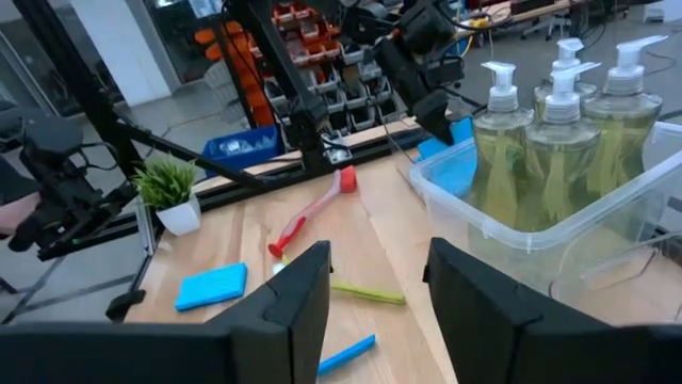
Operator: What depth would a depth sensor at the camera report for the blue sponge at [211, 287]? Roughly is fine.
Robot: 21 inches or so.
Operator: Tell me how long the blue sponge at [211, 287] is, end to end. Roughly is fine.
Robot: About 4 inches.
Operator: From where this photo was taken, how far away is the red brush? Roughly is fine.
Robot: Its depth is about 27 inches.
